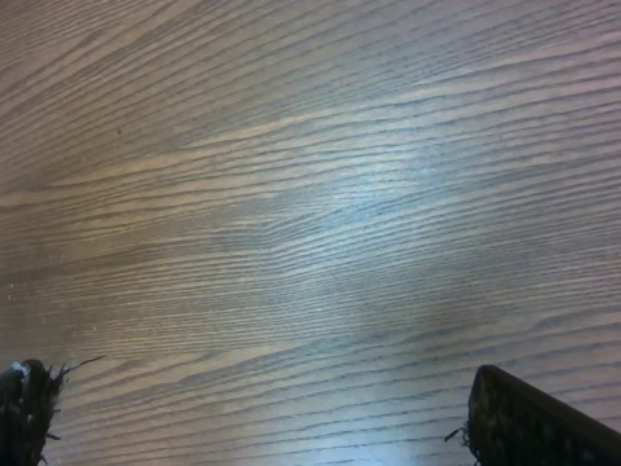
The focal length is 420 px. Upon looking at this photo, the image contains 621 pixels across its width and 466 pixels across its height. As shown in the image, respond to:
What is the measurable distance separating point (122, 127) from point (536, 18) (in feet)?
1.01

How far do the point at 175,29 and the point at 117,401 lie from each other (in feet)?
1.03

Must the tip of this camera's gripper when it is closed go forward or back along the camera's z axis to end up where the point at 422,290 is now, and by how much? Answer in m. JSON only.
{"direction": "forward", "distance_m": 0.197}

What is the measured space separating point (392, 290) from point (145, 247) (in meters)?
0.20

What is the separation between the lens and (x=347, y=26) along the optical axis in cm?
30.1

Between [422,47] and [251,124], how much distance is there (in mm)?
130

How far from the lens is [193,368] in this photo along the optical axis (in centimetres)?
32.5

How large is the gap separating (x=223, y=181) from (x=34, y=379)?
0.25 metres

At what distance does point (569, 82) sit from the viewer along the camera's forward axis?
10.79 inches

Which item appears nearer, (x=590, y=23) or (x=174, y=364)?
(x=590, y=23)

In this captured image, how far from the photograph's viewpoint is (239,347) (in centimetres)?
31.7

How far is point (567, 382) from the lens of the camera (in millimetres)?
275

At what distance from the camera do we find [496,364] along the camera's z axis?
28.3 centimetres

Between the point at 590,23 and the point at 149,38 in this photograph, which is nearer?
the point at 590,23

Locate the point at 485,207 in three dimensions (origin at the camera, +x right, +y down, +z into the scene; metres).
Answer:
(0.112, -0.016, 0.284)

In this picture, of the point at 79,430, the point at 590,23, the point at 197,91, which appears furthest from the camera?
the point at 79,430

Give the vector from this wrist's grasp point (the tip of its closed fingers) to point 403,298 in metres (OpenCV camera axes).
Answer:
(0.072, 0.010, 0.199)

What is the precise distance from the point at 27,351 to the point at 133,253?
0.481ft

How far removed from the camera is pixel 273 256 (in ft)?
1.02

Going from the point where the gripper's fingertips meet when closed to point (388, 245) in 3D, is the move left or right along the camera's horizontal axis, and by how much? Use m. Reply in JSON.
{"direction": "right", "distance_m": 0.063}

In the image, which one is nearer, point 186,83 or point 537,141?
point 537,141

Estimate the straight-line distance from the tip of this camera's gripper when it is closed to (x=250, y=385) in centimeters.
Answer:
23.8

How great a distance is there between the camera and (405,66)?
29.3 cm

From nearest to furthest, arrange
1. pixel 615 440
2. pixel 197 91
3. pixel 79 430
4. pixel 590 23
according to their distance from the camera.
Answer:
pixel 615 440
pixel 590 23
pixel 197 91
pixel 79 430

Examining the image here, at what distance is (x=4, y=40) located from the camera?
36.3cm

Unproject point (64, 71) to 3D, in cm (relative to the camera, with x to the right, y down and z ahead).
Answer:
(-21.9, -14.3, 34.9)

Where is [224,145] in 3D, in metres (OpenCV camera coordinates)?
(-0.067, -0.068, 0.319)
